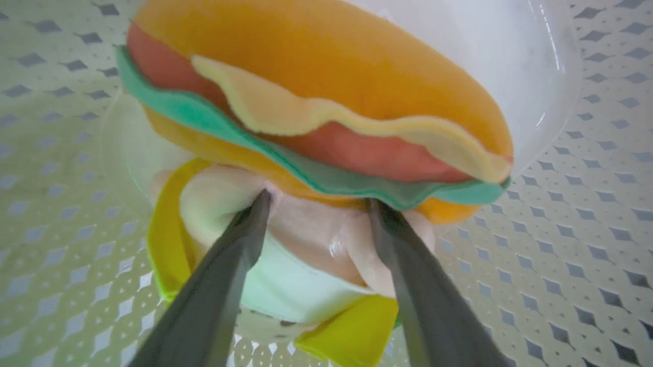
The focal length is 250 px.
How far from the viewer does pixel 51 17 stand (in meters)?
0.086

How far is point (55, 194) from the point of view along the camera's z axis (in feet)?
0.361

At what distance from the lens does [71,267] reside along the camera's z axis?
109mm

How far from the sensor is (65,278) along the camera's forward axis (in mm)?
105
